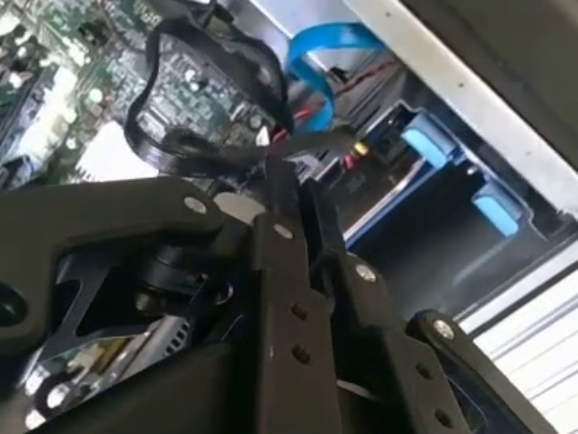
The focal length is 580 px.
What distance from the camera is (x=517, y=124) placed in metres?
0.16

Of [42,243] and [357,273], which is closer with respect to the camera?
[42,243]

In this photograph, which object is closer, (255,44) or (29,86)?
(255,44)

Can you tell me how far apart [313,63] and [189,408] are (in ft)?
0.59

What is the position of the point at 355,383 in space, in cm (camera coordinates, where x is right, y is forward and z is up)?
(1.2, 10.1, -2.9)

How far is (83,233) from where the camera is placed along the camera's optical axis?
3.46 inches

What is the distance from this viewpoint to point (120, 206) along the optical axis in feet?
0.32

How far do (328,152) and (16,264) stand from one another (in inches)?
4.88

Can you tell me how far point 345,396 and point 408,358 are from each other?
0.01 metres

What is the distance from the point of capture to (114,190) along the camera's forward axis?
0.10 m

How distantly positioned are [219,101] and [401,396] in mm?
275

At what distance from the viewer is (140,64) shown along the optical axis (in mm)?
341

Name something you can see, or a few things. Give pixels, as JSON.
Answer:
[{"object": "black wire", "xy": [319, 139]}]

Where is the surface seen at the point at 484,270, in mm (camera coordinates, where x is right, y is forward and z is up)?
(71, 213, -19)

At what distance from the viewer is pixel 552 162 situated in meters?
0.16

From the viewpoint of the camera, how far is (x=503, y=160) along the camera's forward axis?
0.586ft

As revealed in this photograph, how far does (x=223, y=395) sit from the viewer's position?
0.262ft

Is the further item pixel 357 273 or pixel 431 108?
pixel 431 108
